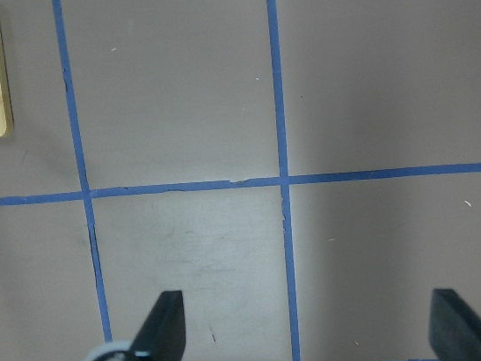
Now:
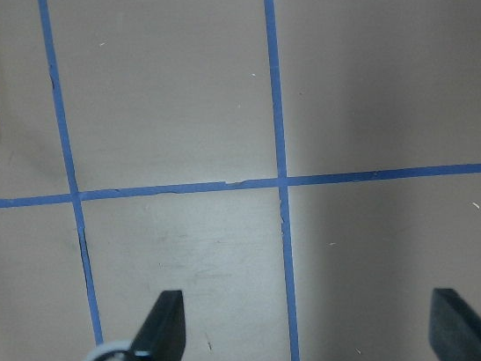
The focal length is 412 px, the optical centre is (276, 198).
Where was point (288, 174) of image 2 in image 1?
[290, 173]
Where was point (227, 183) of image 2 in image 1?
[231, 182]
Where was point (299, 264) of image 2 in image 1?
[300, 259]
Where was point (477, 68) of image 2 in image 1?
[468, 73]
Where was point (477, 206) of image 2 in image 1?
[469, 204]
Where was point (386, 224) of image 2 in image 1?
[382, 220]
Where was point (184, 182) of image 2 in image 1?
[190, 181]
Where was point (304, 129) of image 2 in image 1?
[305, 131]
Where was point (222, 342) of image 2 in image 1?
[226, 334]
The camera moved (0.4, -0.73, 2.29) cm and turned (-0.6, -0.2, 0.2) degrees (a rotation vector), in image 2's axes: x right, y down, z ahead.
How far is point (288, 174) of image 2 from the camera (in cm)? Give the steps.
Same point in image 1: (290, 173)
Lens distortion: small
With the camera's turn undone = (290, 173) rotated by (0.6, 0.2, -0.2) degrees = (291, 169)
Shift in y = 169 − 174 = -5 px, too small to triangulate
Depth ≈ 44.8 cm
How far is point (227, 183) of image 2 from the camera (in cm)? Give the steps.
Same point in image 1: (231, 182)
Lens distortion: small
With the camera's turn undone = (231, 182) rotated by (0.6, 0.2, -0.2) degrees = (232, 178)
Shift in x = 232 − 227 = 5 px, too small to triangulate
Depth ≈ 45.5 cm
